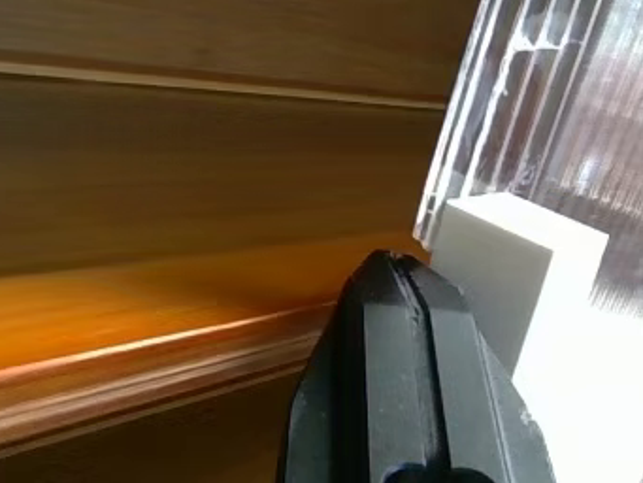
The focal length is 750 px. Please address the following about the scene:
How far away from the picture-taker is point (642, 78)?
133 mm

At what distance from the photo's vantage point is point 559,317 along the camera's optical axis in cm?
10.9

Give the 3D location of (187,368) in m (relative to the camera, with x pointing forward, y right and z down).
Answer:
(0.110, -0.019, 0.019)

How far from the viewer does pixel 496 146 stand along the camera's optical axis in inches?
4.30

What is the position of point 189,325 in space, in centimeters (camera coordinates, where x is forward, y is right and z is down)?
(13.0, -2.3, 1.5)

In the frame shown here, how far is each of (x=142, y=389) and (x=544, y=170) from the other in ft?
0.235

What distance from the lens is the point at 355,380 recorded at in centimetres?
7.7

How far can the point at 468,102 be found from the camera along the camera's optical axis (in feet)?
0.336

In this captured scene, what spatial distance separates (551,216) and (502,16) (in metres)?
0.032

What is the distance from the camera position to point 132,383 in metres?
0.106

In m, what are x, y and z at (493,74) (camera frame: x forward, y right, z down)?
(0.103, 0.024, -0.024)

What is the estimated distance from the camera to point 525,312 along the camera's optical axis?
0.338ft

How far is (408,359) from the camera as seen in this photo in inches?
3.13

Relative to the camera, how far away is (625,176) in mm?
149
